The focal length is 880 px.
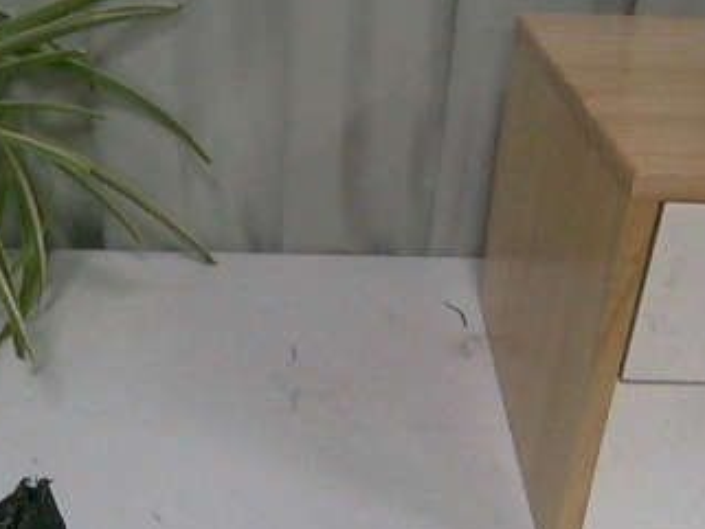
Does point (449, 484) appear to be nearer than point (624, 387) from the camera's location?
No

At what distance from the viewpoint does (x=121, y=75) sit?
0.625 m

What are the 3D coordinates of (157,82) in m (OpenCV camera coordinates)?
(-0.140, -0.130, 0.630)

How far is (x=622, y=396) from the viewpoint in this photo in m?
0.370

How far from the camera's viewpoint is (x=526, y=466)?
477mm

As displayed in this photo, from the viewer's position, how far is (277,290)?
0.661 meters

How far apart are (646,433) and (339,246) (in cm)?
36.6

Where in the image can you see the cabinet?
(561, 275)

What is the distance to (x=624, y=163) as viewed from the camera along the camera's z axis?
0.336 meters

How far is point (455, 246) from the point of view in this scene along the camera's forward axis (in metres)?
0.707

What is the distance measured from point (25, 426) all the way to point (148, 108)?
0.814 feet

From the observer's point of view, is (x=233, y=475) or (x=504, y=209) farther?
(x=504, y=209)

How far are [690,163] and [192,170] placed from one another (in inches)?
16.45

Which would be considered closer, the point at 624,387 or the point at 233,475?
the point at 624,387

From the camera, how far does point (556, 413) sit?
1.366 feet

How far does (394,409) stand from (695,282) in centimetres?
23.9

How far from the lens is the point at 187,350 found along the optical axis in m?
0.583

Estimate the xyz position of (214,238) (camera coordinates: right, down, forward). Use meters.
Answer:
(-0.111, -0.021, 0.700)
